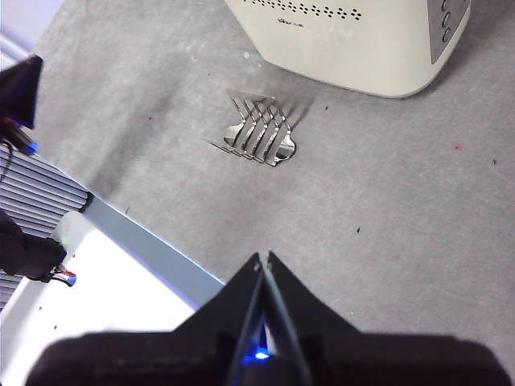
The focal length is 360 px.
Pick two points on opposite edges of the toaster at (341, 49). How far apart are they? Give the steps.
Physical size ≈ 23.2 cm
Edges: (257, 49), (454, 49)
Apparent size = 454 − 257 = 197 px
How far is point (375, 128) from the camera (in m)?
0.43
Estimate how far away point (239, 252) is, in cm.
45.2
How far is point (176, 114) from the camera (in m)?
0.58
